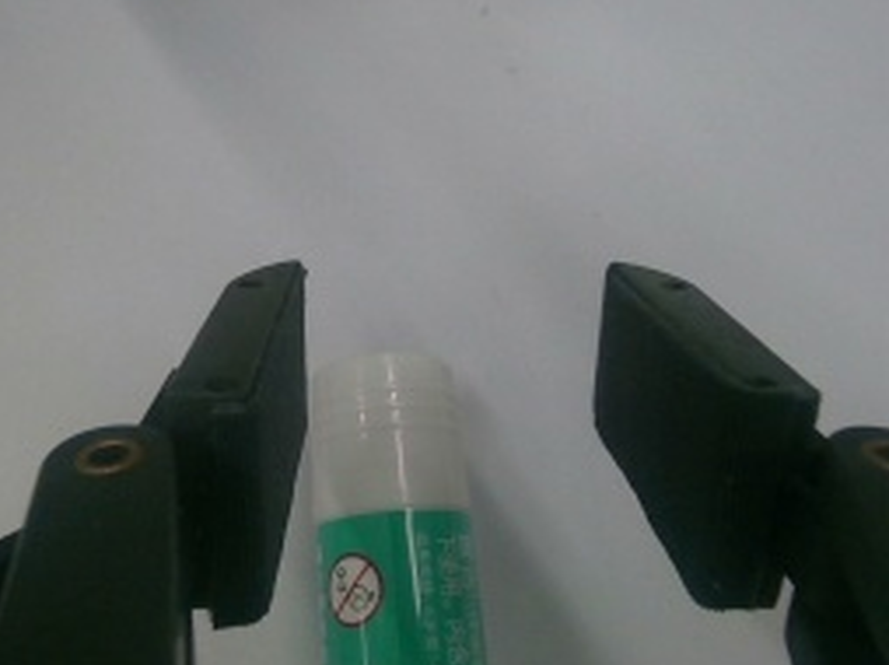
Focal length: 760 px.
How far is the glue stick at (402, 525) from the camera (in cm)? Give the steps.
Actual span ≈ 2.4 cm
Opposite edges: (317, 532), (471, 520)
Span in the image = √((471 − 317)² + (532 − 520)²) = 154 px
Depth = focal length × actual span / span in the image = 760 × 2.4 / 154 = 11.8 cm
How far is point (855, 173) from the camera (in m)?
0.171
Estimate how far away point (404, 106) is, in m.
0.182
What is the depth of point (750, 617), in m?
0.129
